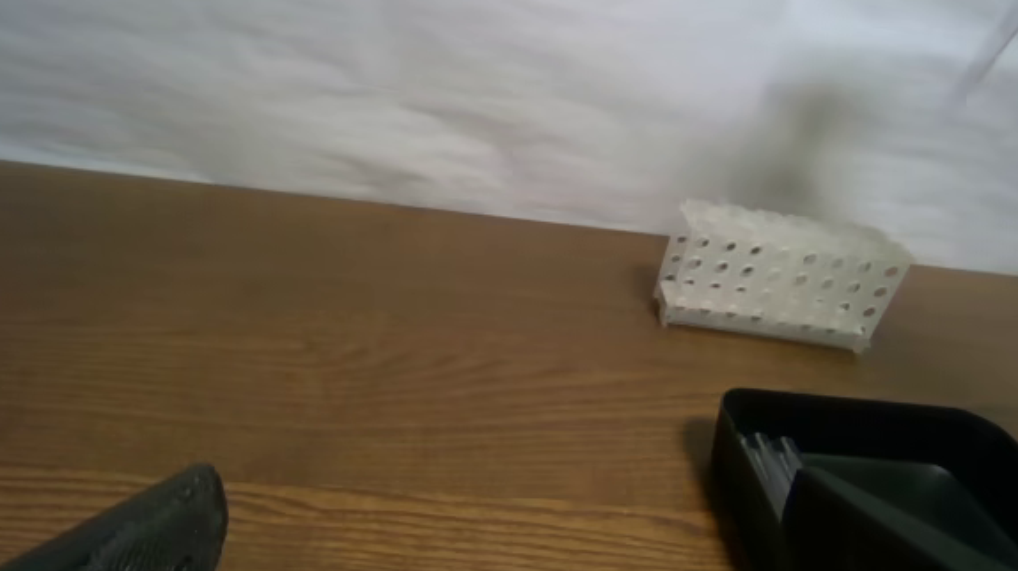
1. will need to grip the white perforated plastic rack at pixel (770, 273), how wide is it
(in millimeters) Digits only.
102
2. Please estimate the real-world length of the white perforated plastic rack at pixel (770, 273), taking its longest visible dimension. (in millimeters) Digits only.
191
